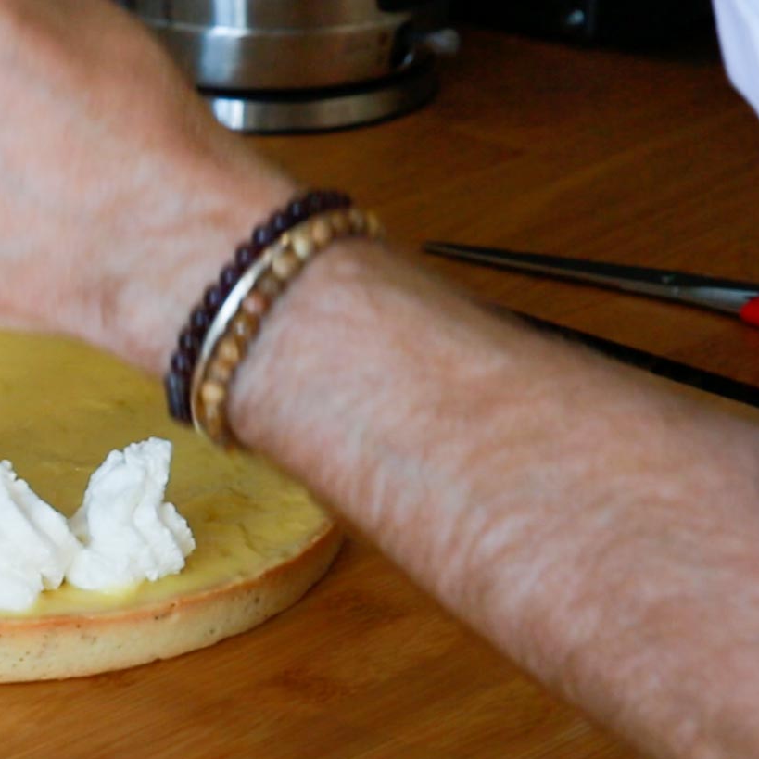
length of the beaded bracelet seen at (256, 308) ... 7 centimeters
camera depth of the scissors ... 118 centimeters
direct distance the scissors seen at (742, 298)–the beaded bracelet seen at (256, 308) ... 46 centimeters
